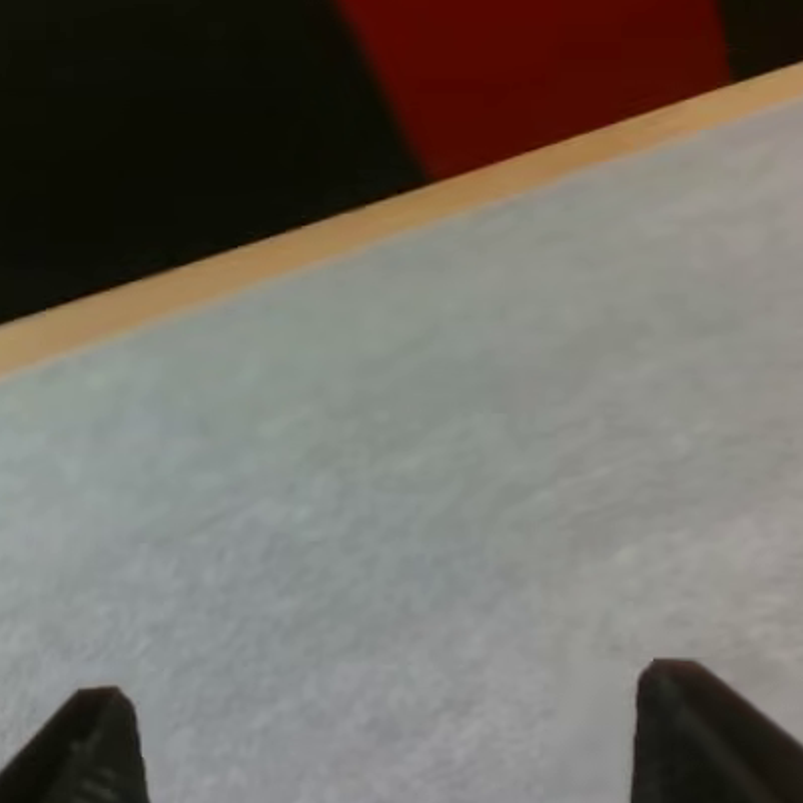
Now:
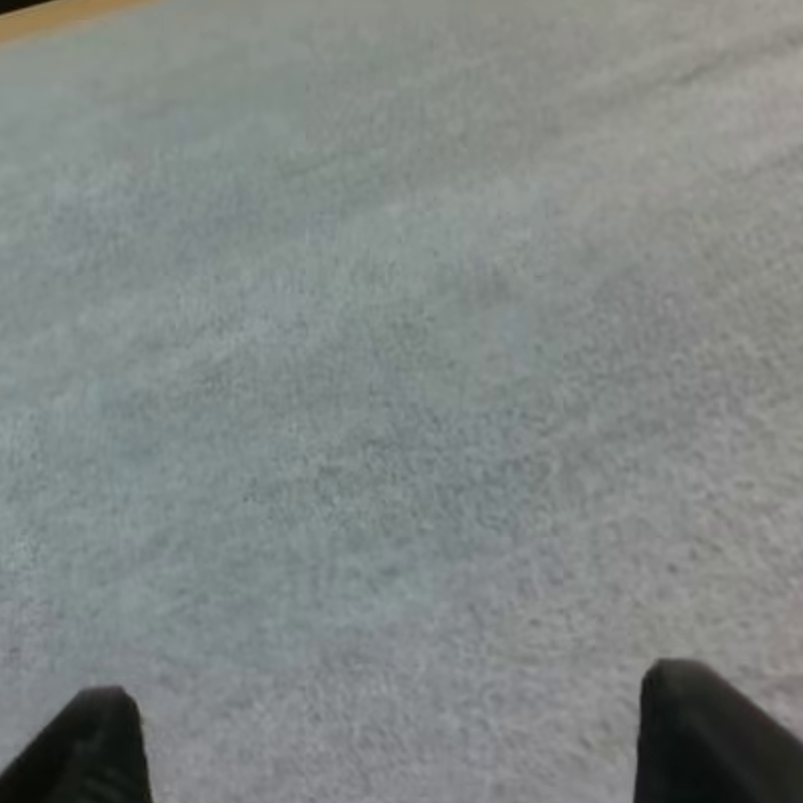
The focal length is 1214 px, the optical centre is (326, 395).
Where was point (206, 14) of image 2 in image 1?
[392, 280]
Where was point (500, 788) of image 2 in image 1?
out of view
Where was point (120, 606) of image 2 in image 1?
out of view
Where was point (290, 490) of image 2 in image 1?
out of view
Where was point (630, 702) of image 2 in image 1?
out of view
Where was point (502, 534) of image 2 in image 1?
out of view
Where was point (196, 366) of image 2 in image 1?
[443, 767]
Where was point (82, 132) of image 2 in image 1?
[281, 435]
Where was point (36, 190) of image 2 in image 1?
[242, 513]
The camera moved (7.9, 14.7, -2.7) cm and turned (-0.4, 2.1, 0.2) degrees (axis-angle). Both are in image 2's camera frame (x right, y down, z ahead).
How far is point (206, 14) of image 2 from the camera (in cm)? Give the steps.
Match in image 1: (392, 280)
Lens distortion: small
With the camera's turn undone = (392, 280) rotated by (0.4, -2.1, -0.2) degrees = (347, 271)
Disparity in y = 271 - 14 = 257 px
Pixels from centre = 271 - 395 = -124 px
Depth = (focal length × move down - pixels from centre × move ahead) / disparity = (1214 × 14.7 - (-124) × (-2.7)) / 257 = (17845.8 - 334.8) / 257 = 17511 / 257 = 68.1 cm
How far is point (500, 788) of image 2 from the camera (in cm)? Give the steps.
Match in image 1: out of view, so can't triangulate
Estimated depth ≈ 35.0 cm
